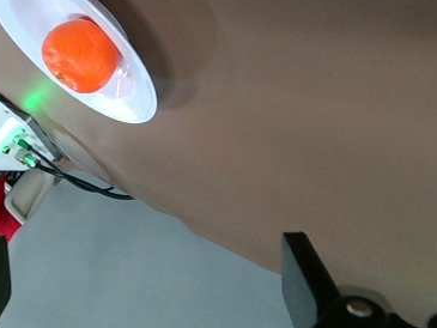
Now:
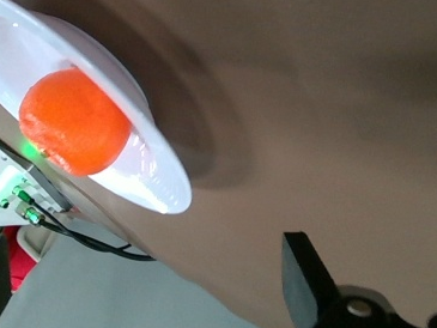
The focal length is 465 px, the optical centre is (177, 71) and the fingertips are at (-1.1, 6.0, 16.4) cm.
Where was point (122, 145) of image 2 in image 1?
[110, 74]
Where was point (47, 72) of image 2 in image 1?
[60, 22]
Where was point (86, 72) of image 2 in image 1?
[92, 17]
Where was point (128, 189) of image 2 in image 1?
[112, 109]
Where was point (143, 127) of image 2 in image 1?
[128, 55]
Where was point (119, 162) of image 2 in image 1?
[107, 88]
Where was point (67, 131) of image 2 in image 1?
[76, 58]
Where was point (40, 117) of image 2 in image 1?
[58, 50]
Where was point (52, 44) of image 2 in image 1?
out of view
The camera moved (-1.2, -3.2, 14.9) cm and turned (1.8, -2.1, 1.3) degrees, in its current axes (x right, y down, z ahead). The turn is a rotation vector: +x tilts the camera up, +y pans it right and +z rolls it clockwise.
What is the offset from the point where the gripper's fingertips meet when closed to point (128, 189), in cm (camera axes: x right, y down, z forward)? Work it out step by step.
Match in image 1: (112, 109)
Lens distortion: small
Corrected for the turn = (112, 109) rotated by (-1.8, 2.1, -1.3) degrees = (130, 125)
Shift in y = 125 − 189 = -64 px
Pixels from centre = 125 − 71 = 54 px
Depth = (focal length × move down − pixels from centre × move ahead) ÷ shift = (465 × (-3.2) − 54 × 14.9) ÷ (-64) = (-1488 − 804.6) ÷ (-64) = -2292.6 ÷ (-64) = 35.8 cm
Right of the camera = (x − centre x) × depth ÷ focal length = (128 − 177) × 35.8 ÷ 465 = -3.8 cm
Down from the camera = (y − centre y) × depth ÷ focal length = (189 − 71) × 35.8 ÷ 465 = 9.1 cm
From the fingertips = (right, down, depth) − fingertips = (-3.8, 9.1, 35.8) − (-1.1, 6.0, 16.4) = (-2.7, 3.1, 19.4) cm
Is that point where the fingertips would close? no
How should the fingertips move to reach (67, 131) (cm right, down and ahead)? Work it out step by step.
Match in image 1: (76, 58)
Lens distortion: small
Corrected for the turn = (76, 58) rotated by (-1.8, 2.1, -1.3) degrees = (94, 75)
Shift in y = 75 − 131 = -56 px
Pixels from centre = 75 − 71 = 4 px
Depth = (focal length × move down − pixels from centre × move ahead) ÷ shift = (465 × (-3.2) − 4 × 14.9) ÷ (-56) = (-1488 − 59.6) ÷ (-56) = -1547.6 ÷ (-56) = 27.6 cm
Right of the camera = (x − centre x) × depth ÷ focal length = (67 − 177) × 27.6 ÷ 465 = -6.5 cm
Down from the camera = (y − centre y) × depth ÷ focal length = (131 − 71) × 27.6 ÷ 465 = 3.6 cm
From the fingertips = (right, down, depth) − fingertips = (-6.5, 3.6, 27.6) − (-1.1, 6.0, 16.4) = (-5.4, -2.4, 11.2) cm
Is that point where the fingertips would close? no
